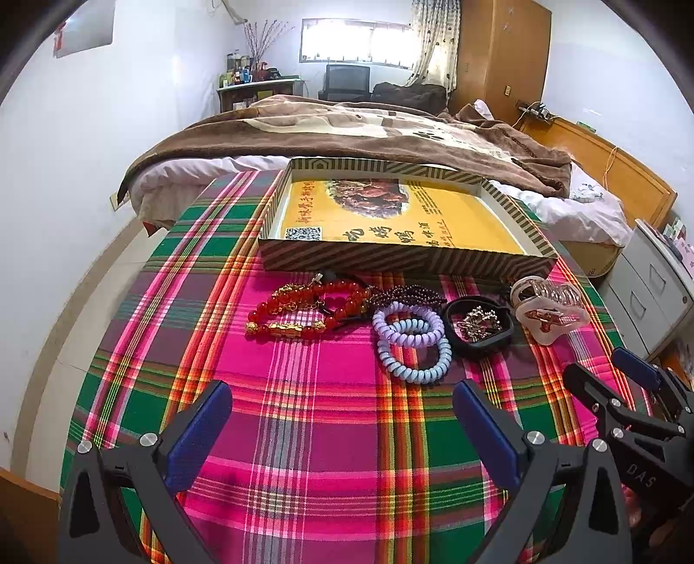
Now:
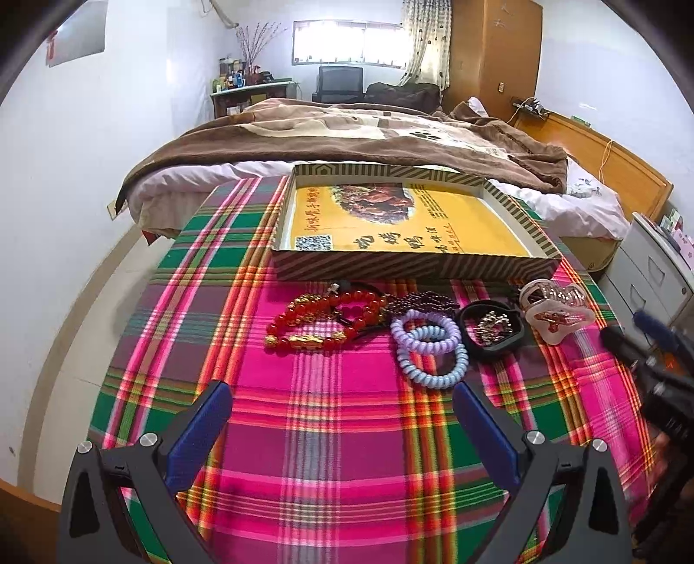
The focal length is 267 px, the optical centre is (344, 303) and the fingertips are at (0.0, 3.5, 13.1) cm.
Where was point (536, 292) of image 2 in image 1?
[527, 290]
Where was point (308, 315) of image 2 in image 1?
[291, 303]
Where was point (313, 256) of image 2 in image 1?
[300, 246]
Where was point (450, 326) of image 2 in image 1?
[434, 320]
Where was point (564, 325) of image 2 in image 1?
[557, 325]
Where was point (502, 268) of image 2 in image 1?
[495, 265]
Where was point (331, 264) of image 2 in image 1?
[317, 254]
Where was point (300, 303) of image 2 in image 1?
[283, 292]
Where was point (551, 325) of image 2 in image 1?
[544, 324]
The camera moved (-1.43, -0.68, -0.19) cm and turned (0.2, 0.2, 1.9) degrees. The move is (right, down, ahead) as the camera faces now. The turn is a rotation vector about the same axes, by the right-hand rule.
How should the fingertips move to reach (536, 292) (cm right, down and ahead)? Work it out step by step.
Same point in image 1: (527, 290)
Lens distortion: too large to triangulate
Depth ≈ 19.1 cm
Right of the camera ≈ 17.0 cm
Down from the camera ≈ -1.0 cm
From the fingertips = (right, down, depth) − fingertips = (17.0, -1.0, 19.1) − (0.0, 3.5, 13.1) = (17.0, -4.5, 6.0) cm
Would closing now pinch that exact spot? no
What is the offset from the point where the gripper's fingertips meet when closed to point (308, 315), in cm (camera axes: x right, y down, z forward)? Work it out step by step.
Same point in image 1: (291, 303)
Lens distortion: small
Without the rotation = (291, 303) rotated by (-0.2, -0.2, -1.9) degrees = (290, 306)
Shift in x = 290 − 308 = -18 px
Pixels from centre = 290 − 344 = -54 px
Depth = (focal length × move right − pixels from centre × move ahead) ÷ shift = (267 × (-1.43) − (-54) × (-0.19)) ÷ (-18) = (-381.81 − 10.26) ÷ (-18) = -392.07 ÷ (-18) = 21.8 cm
Right of the camera = (x − centre x) × depth ÷ focal length = (308 − 344) × 21.8 ÷ 267 = -2.9 cm
Down from the camera = (y − centre y) × depth ÷ focal length = (315 − 303) × 21.8 ÷ 267 = 1.0 cm
From the fingertips = (right, down, depth) − fingertips = (-2.9, 1.0, 21.8) − (0.0, 3.5, 13.1) = (-2.9, -2.5, 8.7) cm
Would closing now pinch that exact spot? no
